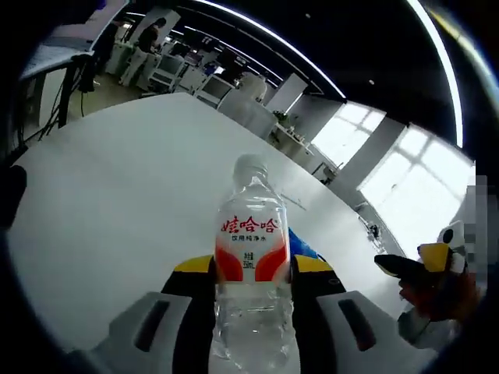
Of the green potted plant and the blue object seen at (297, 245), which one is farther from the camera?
The green potted plant
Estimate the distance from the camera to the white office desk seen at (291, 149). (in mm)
Roughly 3684mm
